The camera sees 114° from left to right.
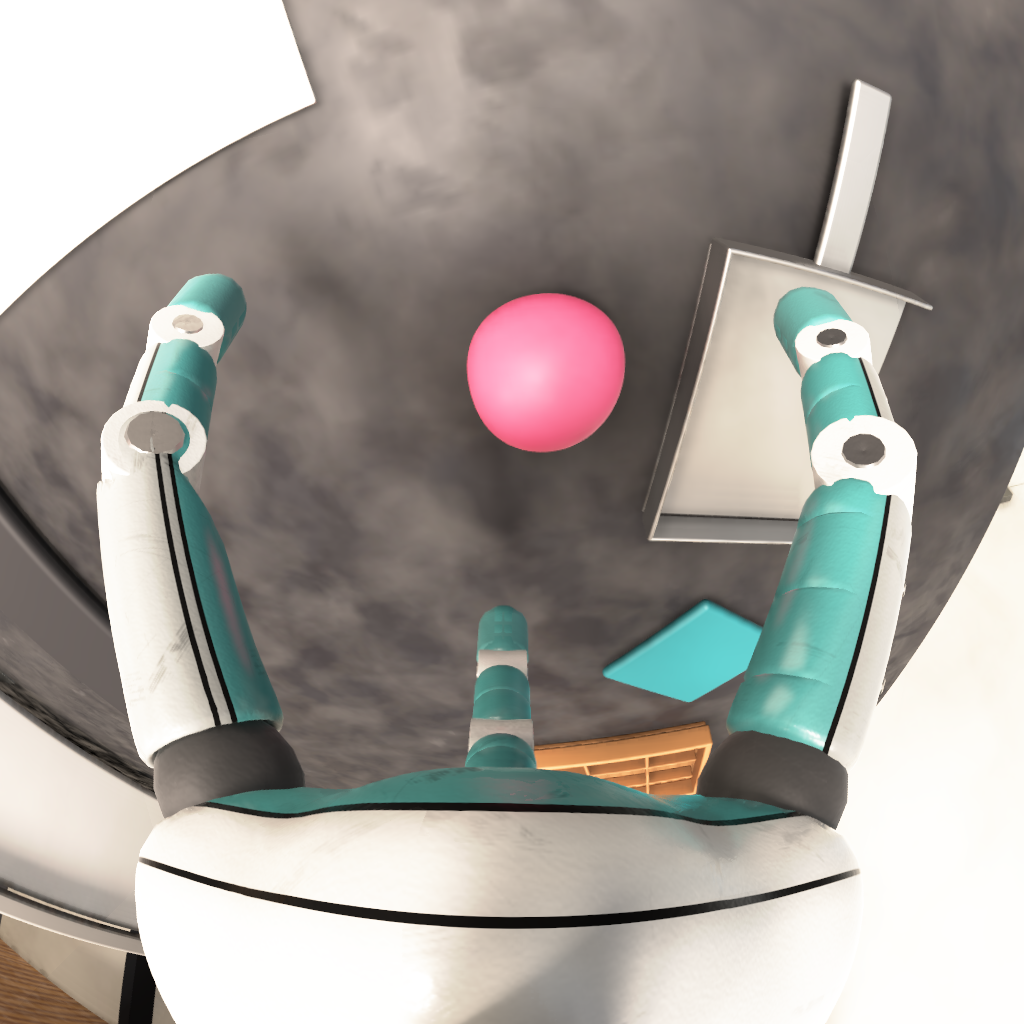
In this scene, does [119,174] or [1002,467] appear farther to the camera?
[1002,467]

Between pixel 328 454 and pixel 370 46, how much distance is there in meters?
0.155

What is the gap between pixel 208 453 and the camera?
0.202 m

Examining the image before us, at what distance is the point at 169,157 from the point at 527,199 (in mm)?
122

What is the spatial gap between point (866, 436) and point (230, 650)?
0.093 meters

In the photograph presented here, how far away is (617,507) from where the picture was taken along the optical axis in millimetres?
225

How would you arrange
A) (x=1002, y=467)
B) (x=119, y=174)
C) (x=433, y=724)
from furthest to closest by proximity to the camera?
(x=433, y=724) → (x=1002, y=467) → (x=119, y=174)

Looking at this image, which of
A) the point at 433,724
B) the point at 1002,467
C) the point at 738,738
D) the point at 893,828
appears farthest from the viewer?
the point at 893,828

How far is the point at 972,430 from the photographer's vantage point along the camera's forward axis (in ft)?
0.617

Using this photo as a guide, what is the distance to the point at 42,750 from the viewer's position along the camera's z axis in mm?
438

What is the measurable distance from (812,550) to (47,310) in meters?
0.271

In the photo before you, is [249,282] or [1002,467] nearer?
[249,282]

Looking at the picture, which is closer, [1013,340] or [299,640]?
[1013,340]

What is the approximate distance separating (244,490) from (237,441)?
28 millimetres

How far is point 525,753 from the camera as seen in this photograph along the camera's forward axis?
125mm

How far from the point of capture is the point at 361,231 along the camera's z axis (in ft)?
0.471

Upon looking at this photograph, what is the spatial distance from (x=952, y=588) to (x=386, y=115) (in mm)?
432

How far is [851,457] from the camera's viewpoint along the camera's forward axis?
2.57 inches

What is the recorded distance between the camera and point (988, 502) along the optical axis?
0.727ft

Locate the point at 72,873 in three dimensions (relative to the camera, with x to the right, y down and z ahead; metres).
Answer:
(-0.611, 0.503, 0.399)

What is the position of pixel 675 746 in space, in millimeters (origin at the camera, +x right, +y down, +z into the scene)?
(133, 191, 377)

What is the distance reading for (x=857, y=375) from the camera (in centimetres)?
7.6

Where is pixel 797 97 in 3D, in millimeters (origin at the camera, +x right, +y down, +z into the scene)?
(89, -130, 107)
